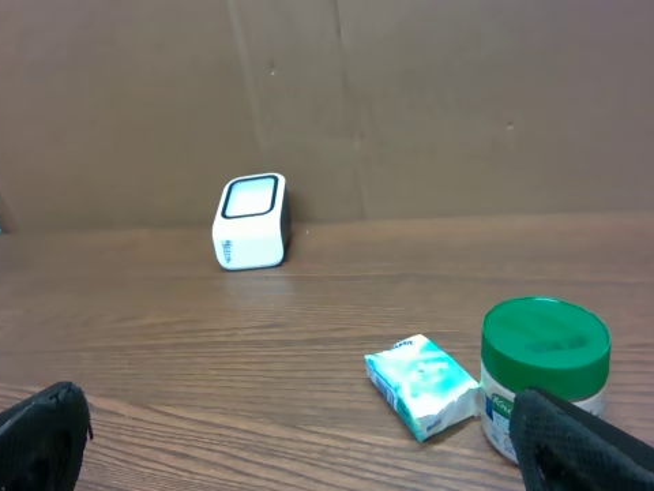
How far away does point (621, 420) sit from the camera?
291 millimetres

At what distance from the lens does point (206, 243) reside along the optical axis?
665 millimetres

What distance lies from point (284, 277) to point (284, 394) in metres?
0.193

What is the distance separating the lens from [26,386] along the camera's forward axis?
0.413 metres

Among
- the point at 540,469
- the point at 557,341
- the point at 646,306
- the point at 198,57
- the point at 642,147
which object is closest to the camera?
the point at 540,469

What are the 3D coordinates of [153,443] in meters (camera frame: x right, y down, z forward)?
(-0.132, 0.151, 0.328)

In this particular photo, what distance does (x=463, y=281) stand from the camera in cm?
46.1

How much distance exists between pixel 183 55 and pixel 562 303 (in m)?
0.574

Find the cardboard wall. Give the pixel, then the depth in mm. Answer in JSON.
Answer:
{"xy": [416, 109], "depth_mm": 560}

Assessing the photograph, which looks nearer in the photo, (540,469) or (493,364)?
(540,469)

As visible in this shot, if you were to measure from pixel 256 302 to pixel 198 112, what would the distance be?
0.328 meters

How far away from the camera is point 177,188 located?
2.383 feet

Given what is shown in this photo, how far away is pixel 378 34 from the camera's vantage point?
533 mm

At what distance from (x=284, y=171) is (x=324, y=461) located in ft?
1.453

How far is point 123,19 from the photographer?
0.618 metres

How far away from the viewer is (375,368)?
330mm

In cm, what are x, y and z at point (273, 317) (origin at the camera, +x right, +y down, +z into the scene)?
(-5.7, 7.4, 45.7)

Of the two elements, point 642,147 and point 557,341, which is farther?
point 642,147
